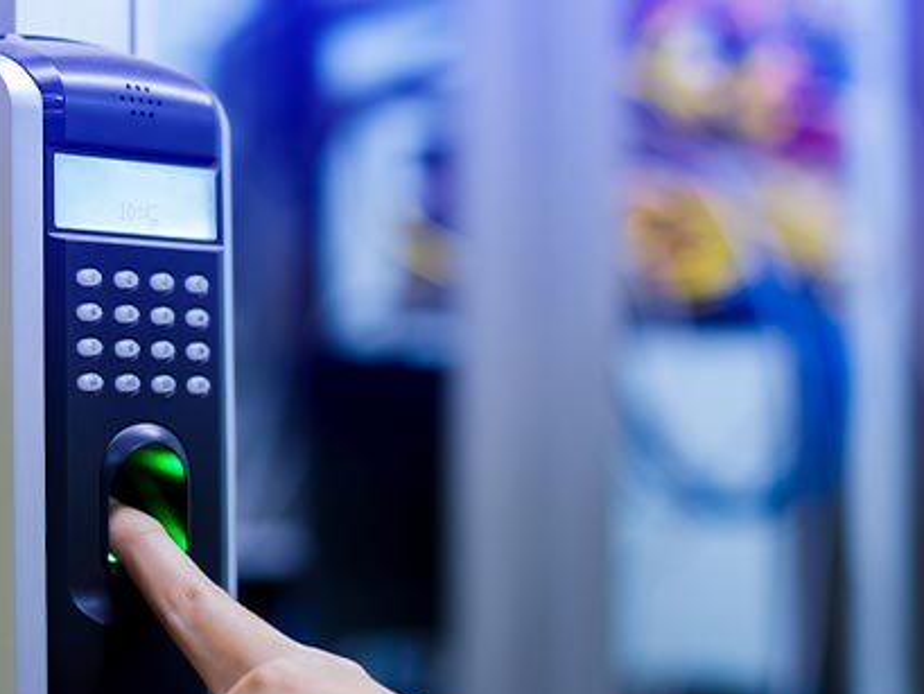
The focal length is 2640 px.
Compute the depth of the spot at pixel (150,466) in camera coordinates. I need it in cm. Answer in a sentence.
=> That's 69.0 cm.
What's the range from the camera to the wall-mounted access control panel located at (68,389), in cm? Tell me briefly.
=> Roughly 67.0 cm.
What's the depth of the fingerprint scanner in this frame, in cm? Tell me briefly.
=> Close to 69.1 cm.
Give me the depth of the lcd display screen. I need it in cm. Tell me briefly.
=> 68.6 cm from the camera.
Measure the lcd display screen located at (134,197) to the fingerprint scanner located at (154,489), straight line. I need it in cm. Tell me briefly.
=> Close to 7.6 cm.
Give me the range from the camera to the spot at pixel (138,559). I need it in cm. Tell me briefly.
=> 67.7 cm, roughly.
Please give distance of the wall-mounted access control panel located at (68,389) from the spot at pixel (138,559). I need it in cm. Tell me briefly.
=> Roughly 4.7 cm.
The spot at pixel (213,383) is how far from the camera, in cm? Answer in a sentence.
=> The spot at pixel (213,383) sits about 69.9 cm away.
